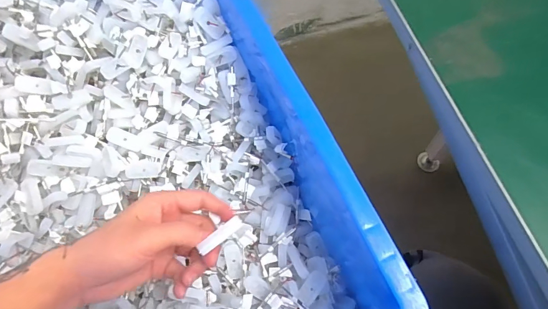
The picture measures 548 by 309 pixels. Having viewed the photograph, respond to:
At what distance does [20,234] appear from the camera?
0.41 metres

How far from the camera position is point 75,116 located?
17.91 inches

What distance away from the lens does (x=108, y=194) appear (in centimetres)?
44.1

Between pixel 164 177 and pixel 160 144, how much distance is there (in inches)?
1.72

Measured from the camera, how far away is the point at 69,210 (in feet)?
1.44

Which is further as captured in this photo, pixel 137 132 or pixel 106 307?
pixel 137 132

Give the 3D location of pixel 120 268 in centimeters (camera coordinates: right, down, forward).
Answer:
(-11.8, 8.8, 28.1)

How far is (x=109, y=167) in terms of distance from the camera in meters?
0.44

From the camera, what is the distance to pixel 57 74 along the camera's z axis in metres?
0.44

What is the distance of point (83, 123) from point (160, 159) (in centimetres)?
10.1

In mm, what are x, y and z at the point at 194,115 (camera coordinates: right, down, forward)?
(-104, -51, 477)

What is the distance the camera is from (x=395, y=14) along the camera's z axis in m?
0.33

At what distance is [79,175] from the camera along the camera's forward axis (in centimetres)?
44.4

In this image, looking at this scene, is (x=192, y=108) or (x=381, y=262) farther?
(x=192, y=108)

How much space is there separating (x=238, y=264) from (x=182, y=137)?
0.18 meters

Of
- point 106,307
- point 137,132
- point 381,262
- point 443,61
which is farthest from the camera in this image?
point 137,132

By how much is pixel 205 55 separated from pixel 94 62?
0.431 ft

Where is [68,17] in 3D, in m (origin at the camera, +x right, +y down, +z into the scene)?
(-0.246, -0.165, 0.438)

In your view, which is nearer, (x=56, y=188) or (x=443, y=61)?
(x=443, y=61)

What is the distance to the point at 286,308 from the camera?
1.313 feet

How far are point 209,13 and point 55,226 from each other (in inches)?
12.48

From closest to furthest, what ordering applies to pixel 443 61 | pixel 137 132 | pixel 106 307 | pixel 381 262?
pixel 381 262 < pixel 443 61 < pixel 106 307 < pixel 137 132

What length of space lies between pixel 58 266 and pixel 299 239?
0.28 metres
